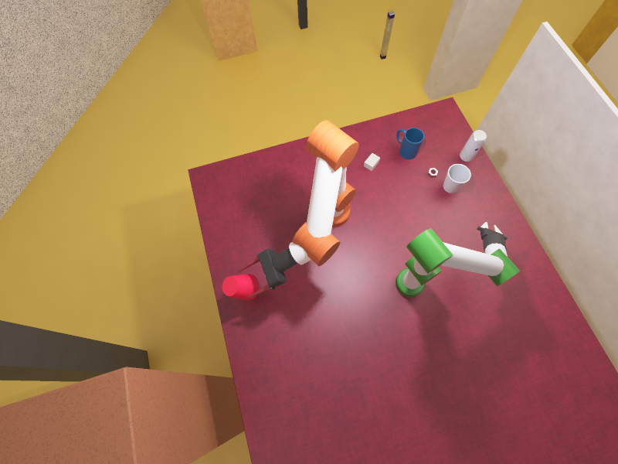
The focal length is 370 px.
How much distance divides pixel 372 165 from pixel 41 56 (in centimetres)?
221.6

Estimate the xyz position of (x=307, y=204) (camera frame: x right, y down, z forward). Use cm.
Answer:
(-0.7, -10.3, 138.7)

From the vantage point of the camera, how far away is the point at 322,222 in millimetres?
997

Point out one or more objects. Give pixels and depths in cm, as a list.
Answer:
- block (371, 162): 141.9 cm
- cup (241, 286): 110.8 cm
- mug (409, 147): 138.4 cm

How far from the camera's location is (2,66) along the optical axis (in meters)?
2.08

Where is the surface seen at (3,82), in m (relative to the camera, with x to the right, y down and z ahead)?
(-1.739, -0.851, 2.107)

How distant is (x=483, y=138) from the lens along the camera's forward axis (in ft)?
4.33

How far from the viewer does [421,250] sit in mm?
837

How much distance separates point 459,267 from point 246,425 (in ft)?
2.52

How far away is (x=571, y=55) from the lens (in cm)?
128.2

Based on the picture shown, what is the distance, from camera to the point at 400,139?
145.3 centimetres

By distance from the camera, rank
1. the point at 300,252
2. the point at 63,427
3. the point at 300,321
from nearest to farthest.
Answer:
1. the point at 63,427
2. the point at 300,252
3. the point at 300,321

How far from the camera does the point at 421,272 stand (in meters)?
1.02

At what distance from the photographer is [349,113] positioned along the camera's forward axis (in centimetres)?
262.3

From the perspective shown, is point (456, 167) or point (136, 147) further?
point (136, 147)

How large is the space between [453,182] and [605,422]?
848 mm

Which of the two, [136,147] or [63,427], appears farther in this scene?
[136,147]

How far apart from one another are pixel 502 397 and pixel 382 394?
1.190 feet
